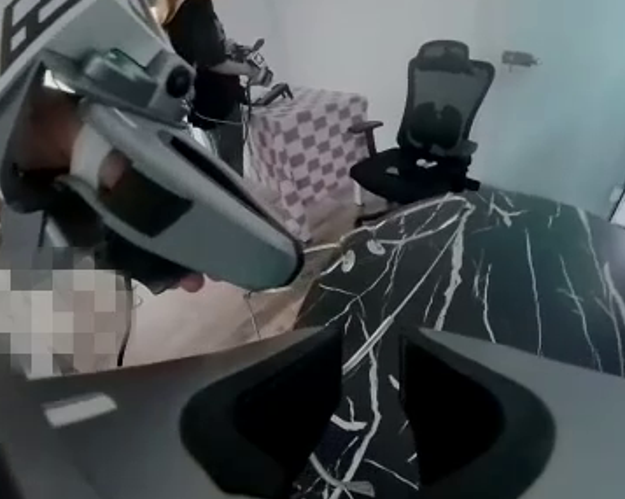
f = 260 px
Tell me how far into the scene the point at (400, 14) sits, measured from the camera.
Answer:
4.1 ft
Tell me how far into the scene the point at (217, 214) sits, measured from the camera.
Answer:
0.3 ft
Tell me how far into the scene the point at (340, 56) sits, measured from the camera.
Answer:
5.9 ft
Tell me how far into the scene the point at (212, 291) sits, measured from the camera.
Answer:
5.0 ft
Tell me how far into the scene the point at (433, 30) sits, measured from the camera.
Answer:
3.8 ft
